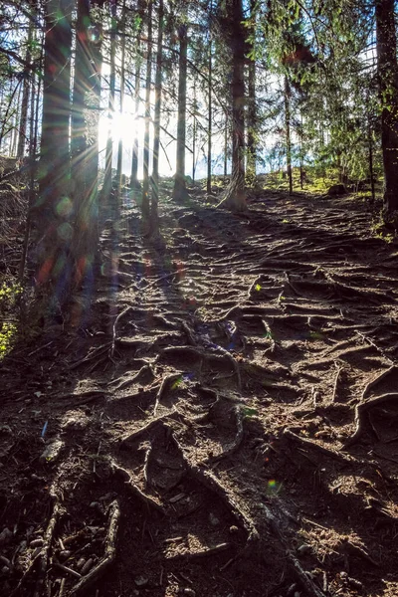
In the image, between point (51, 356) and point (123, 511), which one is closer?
point (123, 511)

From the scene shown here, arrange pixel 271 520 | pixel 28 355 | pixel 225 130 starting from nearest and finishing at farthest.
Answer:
1. pixel 271 520
2. pixel 28 355
3. pixel 225 130

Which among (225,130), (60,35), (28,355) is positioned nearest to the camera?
(28,355)

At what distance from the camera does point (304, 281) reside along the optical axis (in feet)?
27.3

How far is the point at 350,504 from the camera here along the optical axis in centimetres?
329

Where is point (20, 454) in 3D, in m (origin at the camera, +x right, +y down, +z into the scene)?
(-1.68, 1.46, 3.68)

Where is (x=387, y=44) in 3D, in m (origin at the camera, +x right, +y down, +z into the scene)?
(4.54, -6.12, 9.42)

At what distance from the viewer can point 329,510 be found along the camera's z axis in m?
3.28

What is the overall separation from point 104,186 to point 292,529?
20.8 m

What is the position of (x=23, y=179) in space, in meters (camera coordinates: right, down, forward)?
(-3.31, -2.24, 7.39)

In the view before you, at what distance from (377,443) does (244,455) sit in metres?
1.39

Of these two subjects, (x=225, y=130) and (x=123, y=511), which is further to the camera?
(x=225, y=130)

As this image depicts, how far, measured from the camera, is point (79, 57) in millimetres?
7309

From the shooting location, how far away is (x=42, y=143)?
725 centimetres

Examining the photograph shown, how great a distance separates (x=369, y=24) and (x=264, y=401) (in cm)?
1092

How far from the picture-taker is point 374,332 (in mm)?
6043

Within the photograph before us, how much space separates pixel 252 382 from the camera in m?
5.17

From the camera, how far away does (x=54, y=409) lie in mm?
4508

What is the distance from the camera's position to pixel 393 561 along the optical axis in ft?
9.32

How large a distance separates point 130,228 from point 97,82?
7633 millimetres

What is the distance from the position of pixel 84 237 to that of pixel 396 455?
6.88m

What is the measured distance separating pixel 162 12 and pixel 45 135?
3.18 m
